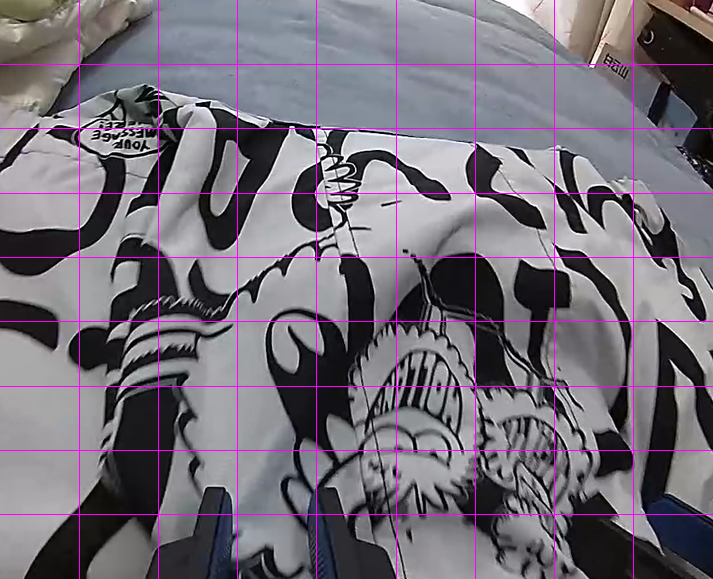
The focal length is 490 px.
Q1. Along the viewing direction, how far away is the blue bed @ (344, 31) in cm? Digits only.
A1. 47.2

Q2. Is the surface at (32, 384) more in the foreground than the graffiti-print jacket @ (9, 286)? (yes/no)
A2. yes

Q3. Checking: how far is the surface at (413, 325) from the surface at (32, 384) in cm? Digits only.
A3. 12.3

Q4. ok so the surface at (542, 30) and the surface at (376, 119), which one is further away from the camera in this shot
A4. surface at (542, 30)

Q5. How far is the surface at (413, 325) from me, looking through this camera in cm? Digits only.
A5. 15.4

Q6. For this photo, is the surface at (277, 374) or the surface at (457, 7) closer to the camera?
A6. surface at (277, 374)

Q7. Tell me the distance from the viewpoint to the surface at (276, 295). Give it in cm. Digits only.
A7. 14.1

